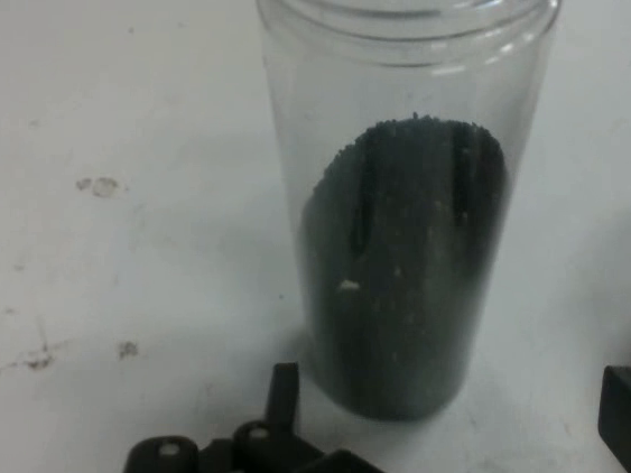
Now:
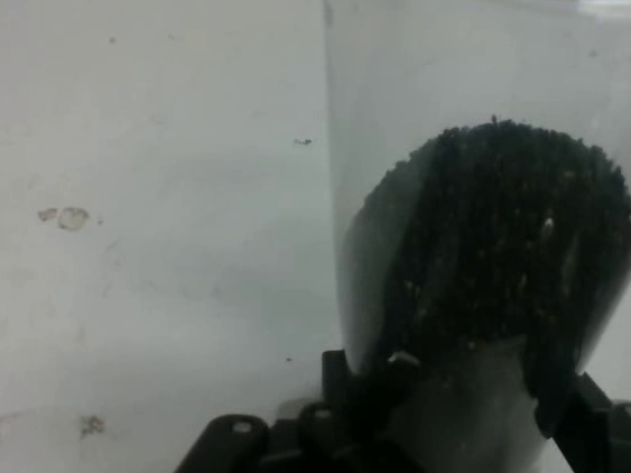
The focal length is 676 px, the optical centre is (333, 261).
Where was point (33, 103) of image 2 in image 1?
[65, 88]
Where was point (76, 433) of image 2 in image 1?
[115, 355]
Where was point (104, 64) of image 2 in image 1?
[125, 51]
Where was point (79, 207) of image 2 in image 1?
[109, 178]
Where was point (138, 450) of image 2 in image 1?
[163, 367]
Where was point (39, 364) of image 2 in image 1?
[84, 304]
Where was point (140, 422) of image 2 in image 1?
[164, 346]
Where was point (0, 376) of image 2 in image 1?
[54, 313]
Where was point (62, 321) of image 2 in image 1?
[100, 270]
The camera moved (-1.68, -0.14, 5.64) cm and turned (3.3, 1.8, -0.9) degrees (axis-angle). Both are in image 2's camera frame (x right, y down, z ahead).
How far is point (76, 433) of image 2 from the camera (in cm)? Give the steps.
Match in image 1: (115, 355)
Lens distortion: small
Corrected for the turn = (115, 355) rotated by (-3.3, -1.8, 0.9) degrees = (87, 393)
Shift in y = 393 - 433 = -40 px
Pixels from centre = 393 - 261 = 132 px
Depth = (focal length × move down - pixels from centre × move ahead) / shift = (676 × (-0.14) - 132 × 5.64) / (-40) = (-94.64 - 744.48) / (-40) = -839.12 / (-40) = 21.0 cm
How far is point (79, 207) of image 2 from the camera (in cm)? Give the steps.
Match in image 1: (109, 178)
Lens distortion: small
Corrected for the turn = (109, 178) rotated by (-3.3, -1.8, 0.9) degrees = (88, 213)
Shift in x = 88 - 79 = 9 px, too small to triangulate
Depth ≈ 28.5 cm
